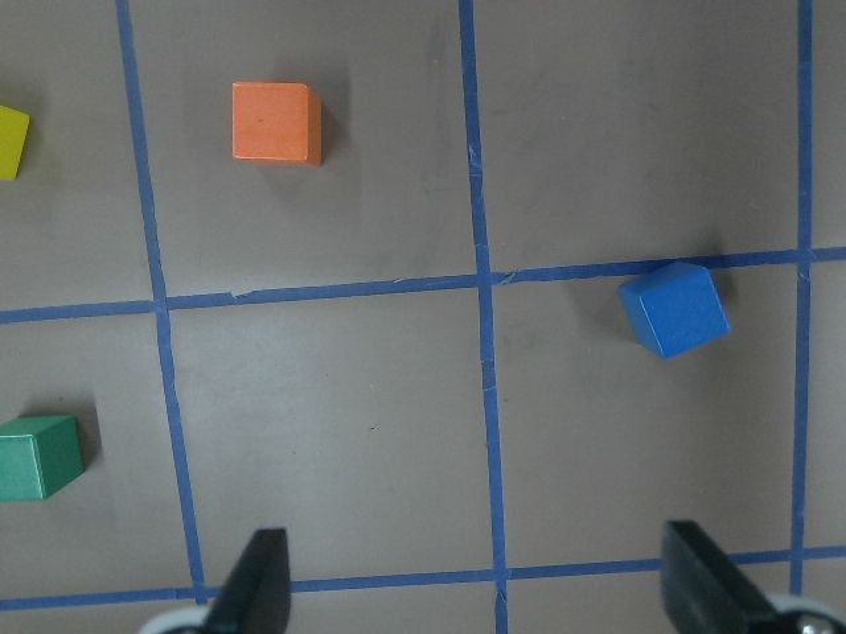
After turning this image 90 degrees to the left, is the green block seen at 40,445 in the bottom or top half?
bottom
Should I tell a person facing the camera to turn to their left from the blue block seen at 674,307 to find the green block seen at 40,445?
no
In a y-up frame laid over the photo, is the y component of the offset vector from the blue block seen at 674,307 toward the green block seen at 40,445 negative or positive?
negative
